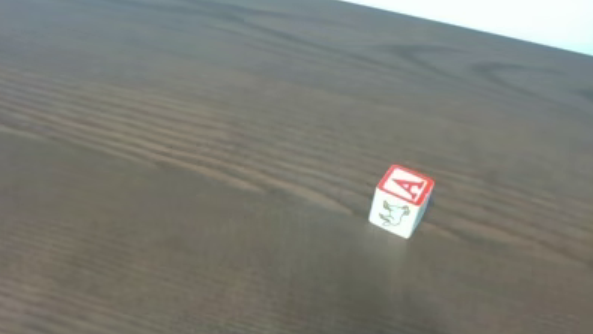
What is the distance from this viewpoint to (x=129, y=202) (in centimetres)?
32.2

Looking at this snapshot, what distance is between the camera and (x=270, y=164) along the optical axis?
36.0cm

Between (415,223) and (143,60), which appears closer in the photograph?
(415,223)

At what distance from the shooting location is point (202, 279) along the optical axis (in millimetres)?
281

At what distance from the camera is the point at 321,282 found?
11.15 inches

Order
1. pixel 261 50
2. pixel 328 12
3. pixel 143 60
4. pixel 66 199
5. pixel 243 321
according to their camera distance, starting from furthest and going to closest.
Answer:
pixel 328 12
pixel 261 50
pixel 143 60
pixel 66 199
pixel 243 321

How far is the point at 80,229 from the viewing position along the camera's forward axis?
302mm

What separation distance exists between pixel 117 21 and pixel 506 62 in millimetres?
405

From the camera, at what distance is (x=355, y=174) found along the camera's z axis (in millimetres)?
358

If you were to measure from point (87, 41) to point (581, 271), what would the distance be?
1.493 ft

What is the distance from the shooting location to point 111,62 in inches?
17.70

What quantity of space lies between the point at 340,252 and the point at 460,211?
0.10m

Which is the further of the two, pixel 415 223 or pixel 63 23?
pixel 63 23

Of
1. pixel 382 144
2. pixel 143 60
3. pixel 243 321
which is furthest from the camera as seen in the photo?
pixel 143 60

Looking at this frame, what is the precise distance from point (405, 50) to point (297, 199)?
26.0 centimetres

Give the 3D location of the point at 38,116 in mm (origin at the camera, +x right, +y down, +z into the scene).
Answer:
(-191, -37, 384)

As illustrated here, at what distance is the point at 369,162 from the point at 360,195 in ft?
0.13

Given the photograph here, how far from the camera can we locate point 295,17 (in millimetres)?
552

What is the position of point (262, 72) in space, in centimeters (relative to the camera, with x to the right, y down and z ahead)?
(-2.9, -8.5, 45.7)

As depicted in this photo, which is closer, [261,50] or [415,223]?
[415,223]

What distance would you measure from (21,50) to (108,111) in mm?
124

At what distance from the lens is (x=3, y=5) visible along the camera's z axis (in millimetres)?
512

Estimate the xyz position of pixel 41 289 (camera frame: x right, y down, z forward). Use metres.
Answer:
(-0.136, 0.066, 0.270)
